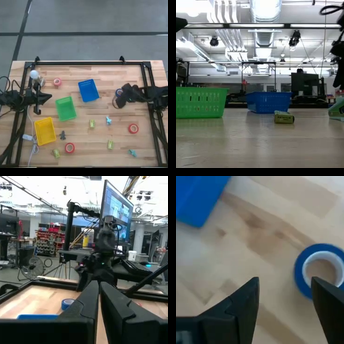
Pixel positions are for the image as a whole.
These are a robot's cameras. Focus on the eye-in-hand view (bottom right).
> Looking at the image, how far left or right of the fingertips is the blue tape roll @ (324, 271)?
A) 50 millimetres left
B) 50 millimetres right
B)
> How far must the jaws travel forward to reach the level of the blue tape roll @ (324, 271)?
A) 73 millimetres
B) 133 millimetres
C) 41 millimetres
A)
